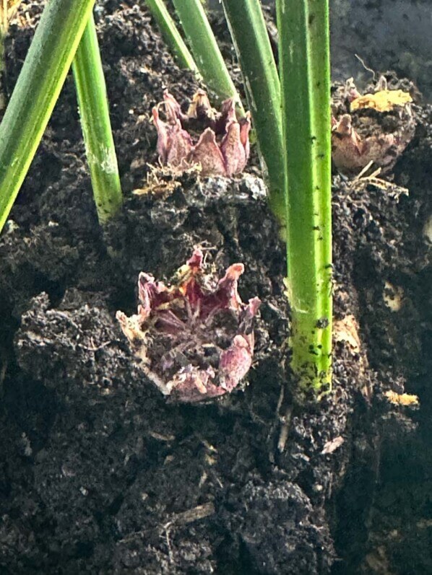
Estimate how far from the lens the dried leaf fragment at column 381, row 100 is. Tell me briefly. 21.8 centimeters, roughly.
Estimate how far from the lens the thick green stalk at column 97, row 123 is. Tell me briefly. 18.8 centimeters, roughly.
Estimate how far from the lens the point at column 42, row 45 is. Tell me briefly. 15.2 centimeters, roughly.
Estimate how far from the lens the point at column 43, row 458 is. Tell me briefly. 19.2 centimeters, roughly.
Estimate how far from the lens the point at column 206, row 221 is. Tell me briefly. 20.1 centimeters, roughly.
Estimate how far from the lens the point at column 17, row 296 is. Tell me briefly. 20.5 centimeters, roughly.
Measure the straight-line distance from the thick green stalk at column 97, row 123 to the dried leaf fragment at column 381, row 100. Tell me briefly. I get 6.6 centimeters.
